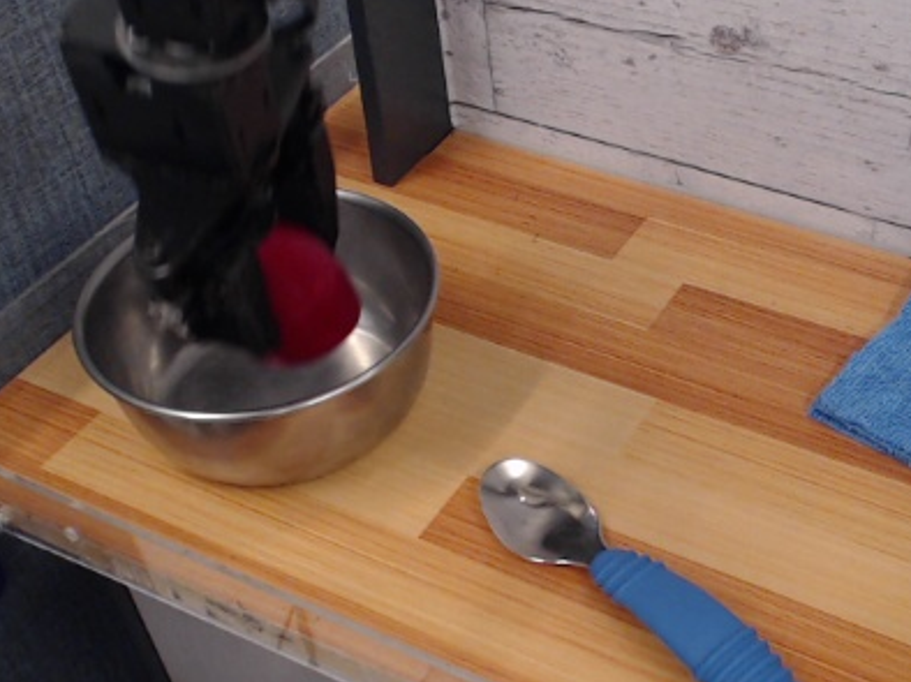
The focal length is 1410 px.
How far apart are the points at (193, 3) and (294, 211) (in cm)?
11.6
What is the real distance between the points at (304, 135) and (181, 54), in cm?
7.4
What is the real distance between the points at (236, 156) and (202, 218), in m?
0.020
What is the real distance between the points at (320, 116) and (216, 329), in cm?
7.5
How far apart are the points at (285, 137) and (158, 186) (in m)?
0.051
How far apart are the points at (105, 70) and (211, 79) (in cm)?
3.4
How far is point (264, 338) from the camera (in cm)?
44.0
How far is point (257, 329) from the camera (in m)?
0.432
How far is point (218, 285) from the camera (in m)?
0.408
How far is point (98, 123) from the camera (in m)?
0.399
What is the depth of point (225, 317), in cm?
43.8
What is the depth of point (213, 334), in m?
0.447
